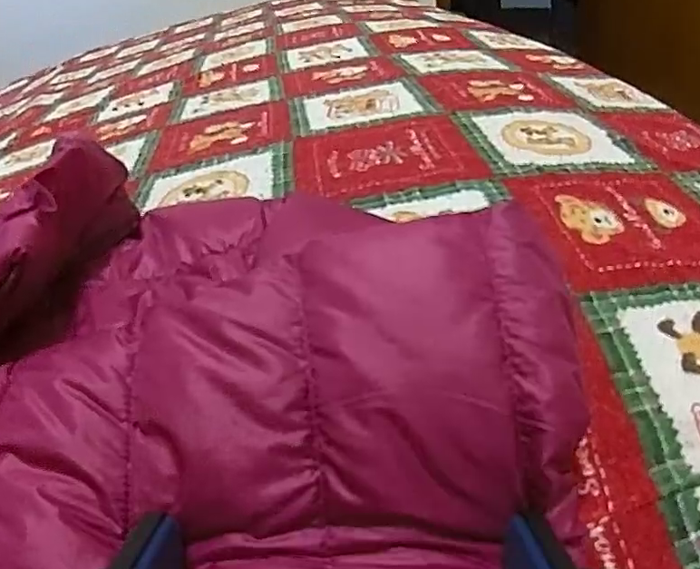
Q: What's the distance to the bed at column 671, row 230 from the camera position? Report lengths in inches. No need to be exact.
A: ~8 inches.
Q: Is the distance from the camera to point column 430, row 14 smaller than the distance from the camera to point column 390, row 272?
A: No.
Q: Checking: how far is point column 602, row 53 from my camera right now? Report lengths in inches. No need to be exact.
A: ~88 inches.
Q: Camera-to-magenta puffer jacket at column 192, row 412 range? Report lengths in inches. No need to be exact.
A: ~5 inches.
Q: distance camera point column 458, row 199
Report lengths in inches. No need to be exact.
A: ~10 inches.
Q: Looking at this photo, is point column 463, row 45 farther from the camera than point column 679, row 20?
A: No.
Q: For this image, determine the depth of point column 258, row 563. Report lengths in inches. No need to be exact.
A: ~4 inches.
